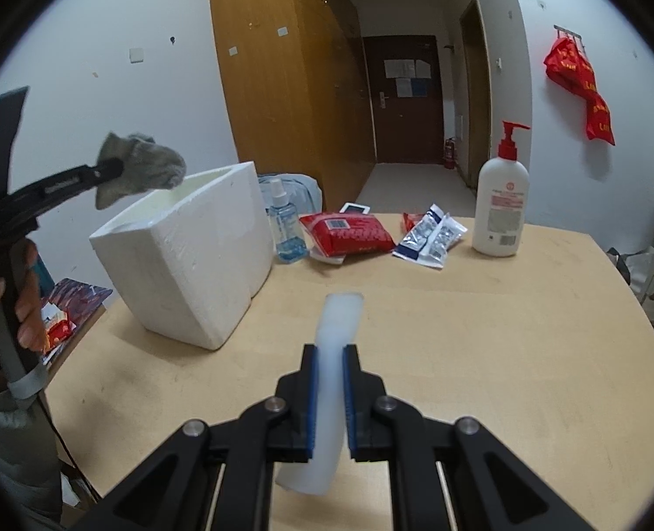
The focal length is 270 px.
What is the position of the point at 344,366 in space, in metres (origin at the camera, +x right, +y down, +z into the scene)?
(0.007, 0.040, 0.102)

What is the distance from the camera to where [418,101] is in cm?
315.0

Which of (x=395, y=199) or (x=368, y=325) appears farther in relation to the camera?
(x=395, y=199)

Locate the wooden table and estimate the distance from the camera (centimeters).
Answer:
[460, 336], 24.5 centimeters

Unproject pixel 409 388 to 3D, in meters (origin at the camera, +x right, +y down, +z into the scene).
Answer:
(0.072, 0.107, 0.208)

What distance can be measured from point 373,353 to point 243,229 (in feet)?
0.67

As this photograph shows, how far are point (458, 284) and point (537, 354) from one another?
13.6cm

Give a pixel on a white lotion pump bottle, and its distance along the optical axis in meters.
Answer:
(501, 205), 0.300 meters

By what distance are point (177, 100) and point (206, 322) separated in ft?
4.84

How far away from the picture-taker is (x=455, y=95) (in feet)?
9.01

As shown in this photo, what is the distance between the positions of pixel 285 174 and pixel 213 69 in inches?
36.64

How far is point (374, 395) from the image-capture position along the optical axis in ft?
0.27

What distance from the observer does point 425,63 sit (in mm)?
2767

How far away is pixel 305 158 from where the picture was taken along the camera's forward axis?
161.4 centimetres

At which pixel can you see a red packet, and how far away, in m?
(351, 237), 0.357 m

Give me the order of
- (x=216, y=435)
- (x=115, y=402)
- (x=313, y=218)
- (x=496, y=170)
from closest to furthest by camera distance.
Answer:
(x=216, y=435)
(x=115, y=402)
(x=496, y=170)
(x=313, y=218)

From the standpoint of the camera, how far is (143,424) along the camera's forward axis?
0.19m

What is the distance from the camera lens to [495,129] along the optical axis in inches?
61.87

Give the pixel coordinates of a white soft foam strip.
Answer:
(335, 336)

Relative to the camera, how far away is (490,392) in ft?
0.60

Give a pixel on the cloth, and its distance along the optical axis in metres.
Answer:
(147, 165), 0.204 metres

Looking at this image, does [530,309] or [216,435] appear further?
[530,309]

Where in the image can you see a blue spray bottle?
(287, 231)
